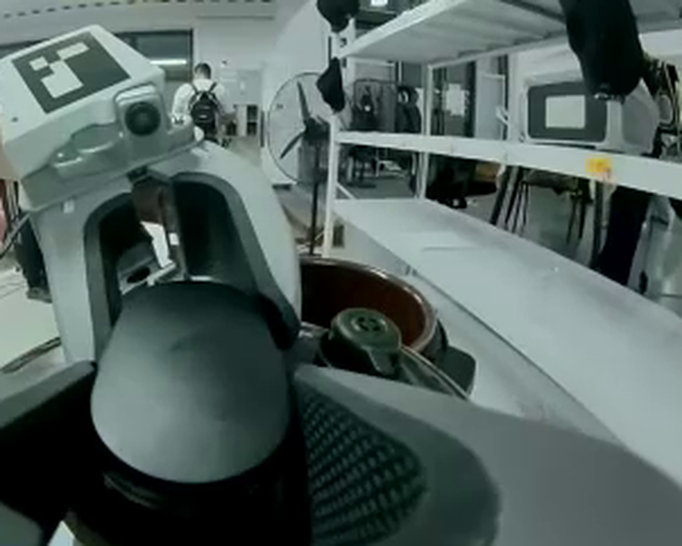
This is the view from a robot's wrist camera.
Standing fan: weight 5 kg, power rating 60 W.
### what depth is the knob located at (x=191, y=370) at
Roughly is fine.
9 cm

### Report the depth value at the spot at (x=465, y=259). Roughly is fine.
124 cm

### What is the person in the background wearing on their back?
The person has a dark backpack on their back.

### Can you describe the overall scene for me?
This is a wide-angle indoor view, with grey and black gripper parts filling the foreground and a reddish-brown round container with a dark lid or knob just behind them. White metal shelving runs along the right side, and a standing fan and a person walking away are visible in the background. It looks like a workshop or lab.

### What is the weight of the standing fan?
5 kg

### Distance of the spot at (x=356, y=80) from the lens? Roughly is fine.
482 cm

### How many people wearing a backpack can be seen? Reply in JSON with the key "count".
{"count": 1}

